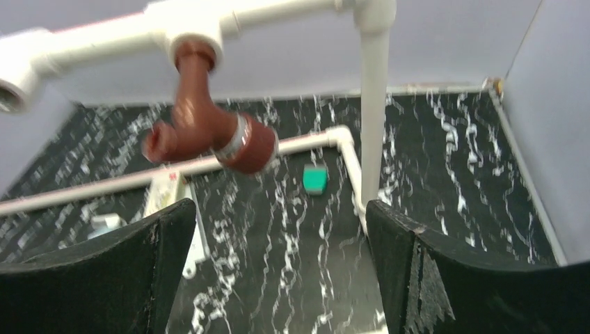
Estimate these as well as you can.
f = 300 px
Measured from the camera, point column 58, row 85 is 0.858 m away.
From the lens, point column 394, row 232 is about 0.108 m away.
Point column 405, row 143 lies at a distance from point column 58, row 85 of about 0.958 m.
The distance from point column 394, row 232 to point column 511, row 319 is 0.053 m.
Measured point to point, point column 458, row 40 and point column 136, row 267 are 0.725 m apart.
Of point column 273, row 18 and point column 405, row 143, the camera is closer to point column 273, row 18.
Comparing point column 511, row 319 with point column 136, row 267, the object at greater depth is point column 136, row 267.
